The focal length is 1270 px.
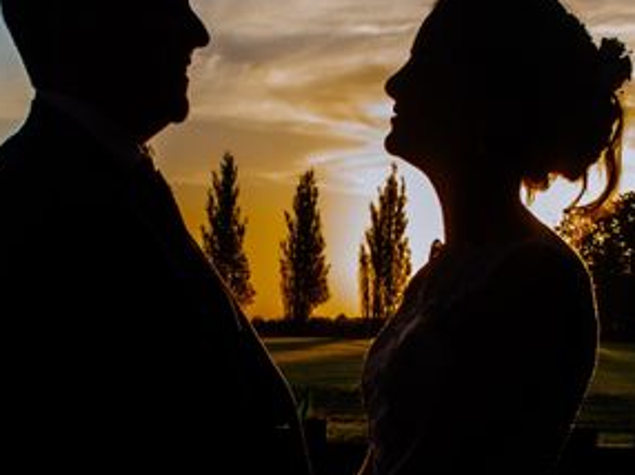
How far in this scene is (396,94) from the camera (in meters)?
2.31

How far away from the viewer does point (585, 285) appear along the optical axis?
2.09 meters

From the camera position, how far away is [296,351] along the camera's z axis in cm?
5878

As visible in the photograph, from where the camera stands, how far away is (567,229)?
2.59 m

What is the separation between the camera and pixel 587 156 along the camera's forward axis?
7.87ft

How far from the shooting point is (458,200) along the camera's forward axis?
227 cm

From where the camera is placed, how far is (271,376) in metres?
1.75

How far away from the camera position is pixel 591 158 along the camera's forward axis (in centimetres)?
242
